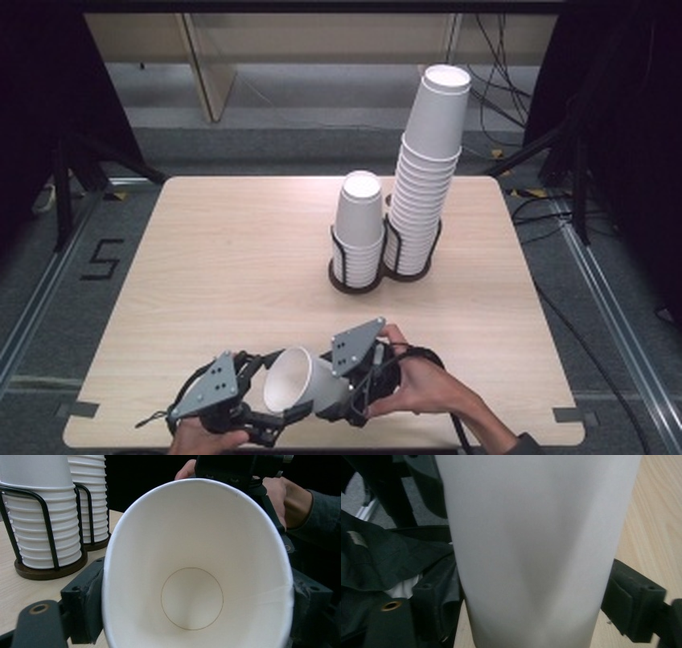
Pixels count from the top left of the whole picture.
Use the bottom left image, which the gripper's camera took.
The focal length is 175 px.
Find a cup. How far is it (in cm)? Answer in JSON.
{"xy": [193, 554], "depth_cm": 12.8}
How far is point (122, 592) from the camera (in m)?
0.086
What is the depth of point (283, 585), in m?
0.072
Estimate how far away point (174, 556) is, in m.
0.124
